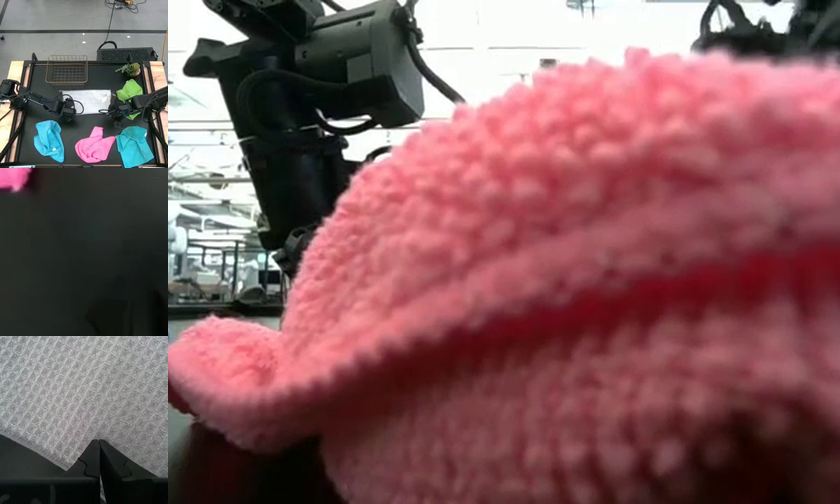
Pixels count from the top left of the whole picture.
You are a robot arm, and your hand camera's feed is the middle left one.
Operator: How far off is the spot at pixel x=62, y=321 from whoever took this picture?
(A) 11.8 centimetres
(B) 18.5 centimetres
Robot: (B)
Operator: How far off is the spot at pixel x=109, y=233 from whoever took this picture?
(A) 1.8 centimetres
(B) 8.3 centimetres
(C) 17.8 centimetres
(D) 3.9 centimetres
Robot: (C)
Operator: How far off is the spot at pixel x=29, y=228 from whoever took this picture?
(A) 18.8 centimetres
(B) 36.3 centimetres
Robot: (A)
